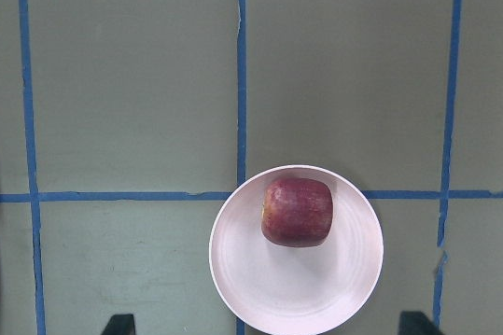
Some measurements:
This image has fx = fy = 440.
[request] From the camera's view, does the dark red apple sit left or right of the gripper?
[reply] Right
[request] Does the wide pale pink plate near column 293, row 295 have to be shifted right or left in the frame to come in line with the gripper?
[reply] Left
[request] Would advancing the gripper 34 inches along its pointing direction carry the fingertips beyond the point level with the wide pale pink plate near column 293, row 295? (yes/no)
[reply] Yes
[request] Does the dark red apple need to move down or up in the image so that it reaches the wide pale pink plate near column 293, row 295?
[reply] Down
